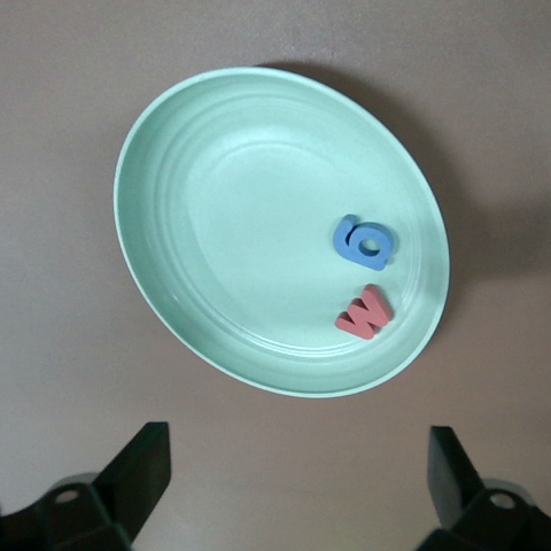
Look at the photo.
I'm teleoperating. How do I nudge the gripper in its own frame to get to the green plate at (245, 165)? Left 1.5 inches, up 4.7 inches, forward 3.8 inches.
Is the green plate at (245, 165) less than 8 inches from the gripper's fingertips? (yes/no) Yes.
